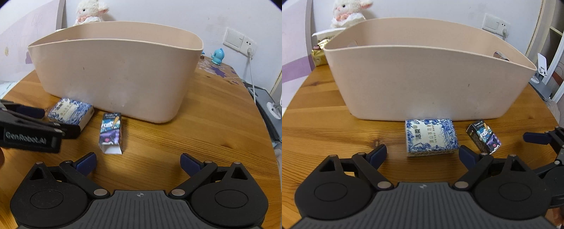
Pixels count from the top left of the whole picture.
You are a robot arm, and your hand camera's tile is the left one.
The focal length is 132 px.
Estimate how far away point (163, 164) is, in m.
0.154
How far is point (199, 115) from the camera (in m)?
0.216
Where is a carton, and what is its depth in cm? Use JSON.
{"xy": [111, 133], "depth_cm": 15.1}
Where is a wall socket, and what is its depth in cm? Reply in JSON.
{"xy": [238, 41], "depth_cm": 36.2}
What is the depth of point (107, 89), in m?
0.154
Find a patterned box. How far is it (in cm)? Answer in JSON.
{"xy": [70, 112], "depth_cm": 16.9}
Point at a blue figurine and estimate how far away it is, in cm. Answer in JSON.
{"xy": [217, 57], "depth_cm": 40.1}
